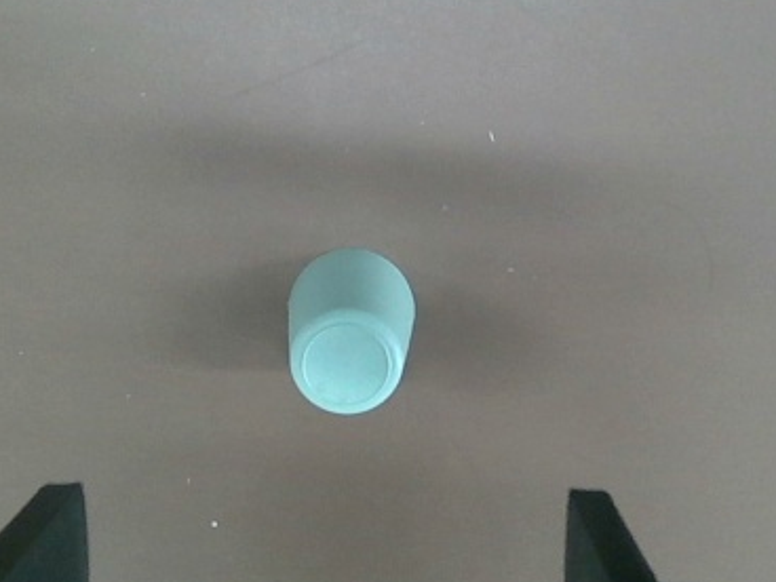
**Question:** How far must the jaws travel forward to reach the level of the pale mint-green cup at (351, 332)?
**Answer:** ~23.5cm.

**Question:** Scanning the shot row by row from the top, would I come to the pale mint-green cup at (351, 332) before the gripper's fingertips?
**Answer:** Yes.

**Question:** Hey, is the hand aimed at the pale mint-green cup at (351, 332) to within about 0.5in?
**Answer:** No.

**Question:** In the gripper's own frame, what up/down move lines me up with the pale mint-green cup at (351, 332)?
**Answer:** Down 2.6cm.

